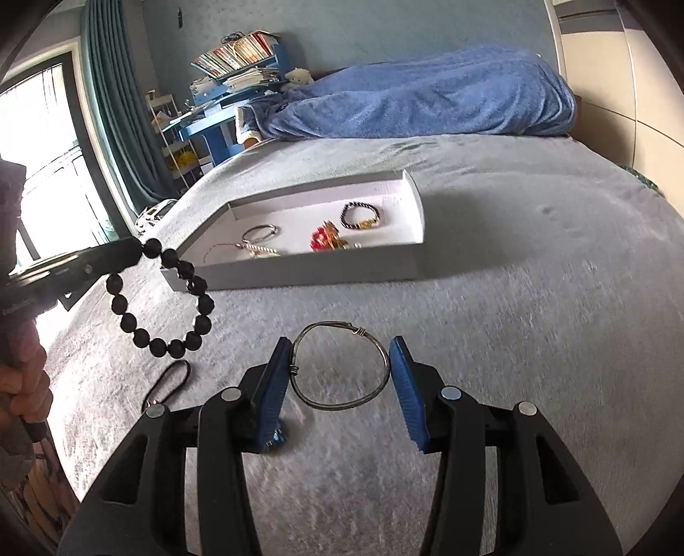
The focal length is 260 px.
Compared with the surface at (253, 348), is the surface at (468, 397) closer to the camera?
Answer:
Yes.
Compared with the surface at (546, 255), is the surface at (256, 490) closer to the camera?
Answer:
Yes.
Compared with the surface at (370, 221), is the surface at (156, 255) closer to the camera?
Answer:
Yes.
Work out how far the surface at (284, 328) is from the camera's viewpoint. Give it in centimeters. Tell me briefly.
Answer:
The depth of the surface at (284, 328) is 20.5 cm.
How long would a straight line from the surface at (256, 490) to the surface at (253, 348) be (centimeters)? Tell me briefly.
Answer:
distance from the surface at (256, 490) to the surface at (253, 348) is roughly 11.1 cm
